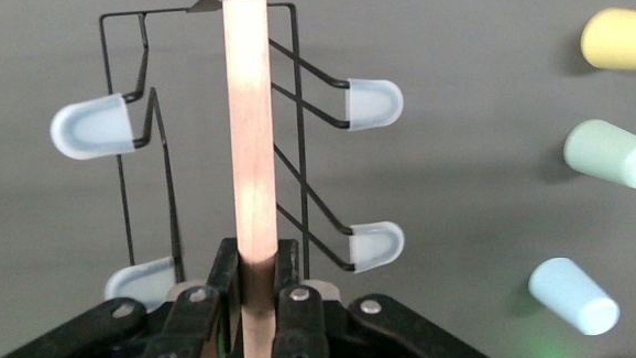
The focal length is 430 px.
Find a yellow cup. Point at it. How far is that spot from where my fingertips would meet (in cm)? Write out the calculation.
Where the fingertips would meet: pixel (260, 282), depth ≈ 16.4 cm
Yellow cup: pixel (607, 42), depth ≈ 50.5 cm
Ahead = object depth − fingertip depth = 50.5 − 16.4 = 34.1 cm
Right of the fingertips ≈ 39.3 cm
Down from the fingertips ≈ -15.7 cm
Total distance = √(ahead² + right² + down²) = √(34.1² + 39.3² + (-15.7)²) = 54.3 cm
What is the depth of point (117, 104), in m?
0.153
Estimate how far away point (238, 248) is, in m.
0.151
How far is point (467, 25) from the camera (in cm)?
51.3
